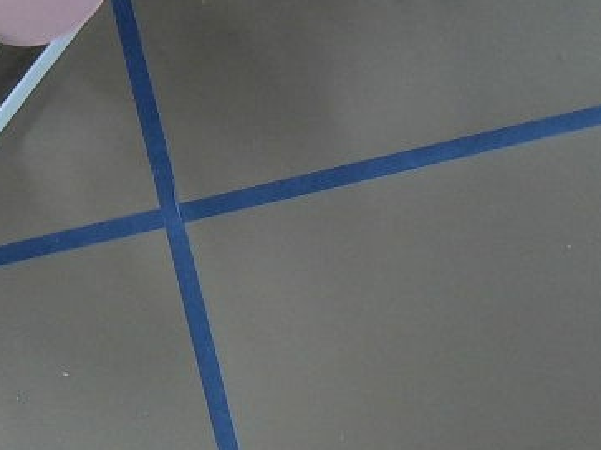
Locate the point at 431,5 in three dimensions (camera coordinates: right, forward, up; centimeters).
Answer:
(6.5, 39.1, 10.8)

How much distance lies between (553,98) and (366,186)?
0.338ft

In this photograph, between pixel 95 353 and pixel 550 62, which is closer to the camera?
pixel 95 353

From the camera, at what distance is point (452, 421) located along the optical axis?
0.370 meters

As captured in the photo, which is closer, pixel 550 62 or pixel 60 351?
pixel 60 351

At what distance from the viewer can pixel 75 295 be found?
1.203 ft

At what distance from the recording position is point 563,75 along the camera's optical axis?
1.282 ft

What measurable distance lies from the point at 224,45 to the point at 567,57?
0.557 feet

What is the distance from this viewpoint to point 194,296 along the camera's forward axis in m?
0.369

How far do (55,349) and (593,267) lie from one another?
0.265m

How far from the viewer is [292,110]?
0.382m

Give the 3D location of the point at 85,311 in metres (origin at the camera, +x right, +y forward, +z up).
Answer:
(-0.103, 0.366, -0.042)

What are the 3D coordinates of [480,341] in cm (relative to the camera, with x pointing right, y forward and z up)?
(8.8, 37.4, -5.7)

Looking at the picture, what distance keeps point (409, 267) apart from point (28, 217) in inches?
7.32

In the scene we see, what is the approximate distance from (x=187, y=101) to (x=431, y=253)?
0.140 m

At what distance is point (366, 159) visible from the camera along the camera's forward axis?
0.381 meters

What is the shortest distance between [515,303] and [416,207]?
0.067m

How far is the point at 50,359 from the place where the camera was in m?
0.363

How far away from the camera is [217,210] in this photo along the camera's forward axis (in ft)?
1.228

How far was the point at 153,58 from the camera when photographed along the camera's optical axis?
0.381 m
